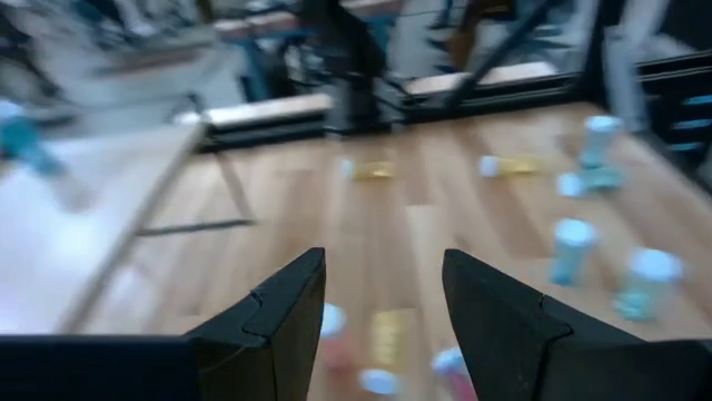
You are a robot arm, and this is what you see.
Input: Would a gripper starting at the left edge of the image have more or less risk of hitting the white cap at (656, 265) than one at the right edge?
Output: Less
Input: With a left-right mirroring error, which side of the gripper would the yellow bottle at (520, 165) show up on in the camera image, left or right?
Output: Left
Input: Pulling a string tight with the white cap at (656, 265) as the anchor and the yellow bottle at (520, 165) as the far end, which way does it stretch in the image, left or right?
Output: Left
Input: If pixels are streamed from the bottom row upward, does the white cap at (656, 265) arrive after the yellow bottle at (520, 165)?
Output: No
